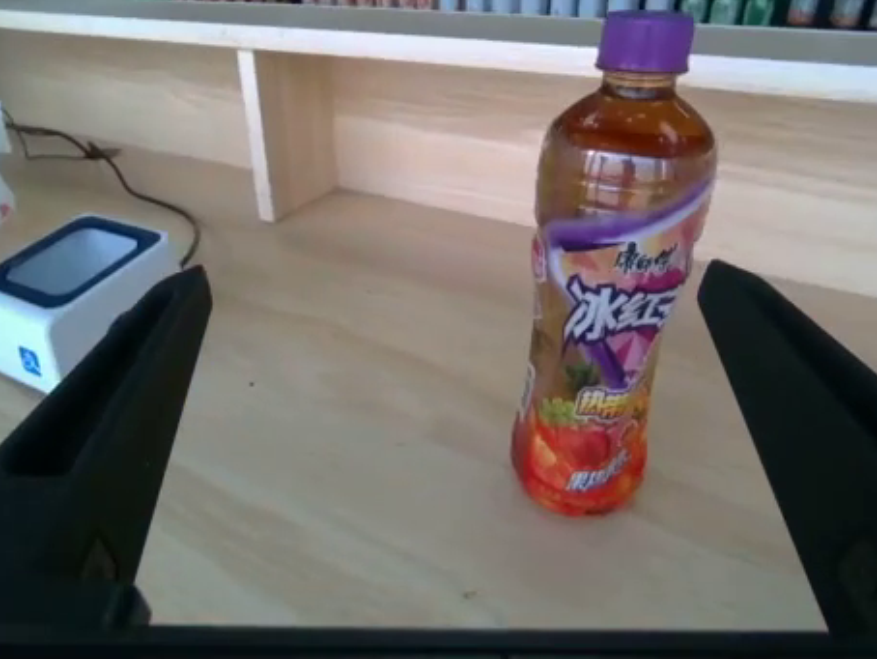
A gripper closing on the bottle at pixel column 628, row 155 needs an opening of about 6.0 centimeters.
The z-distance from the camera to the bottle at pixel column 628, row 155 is 21.4 centimeters.
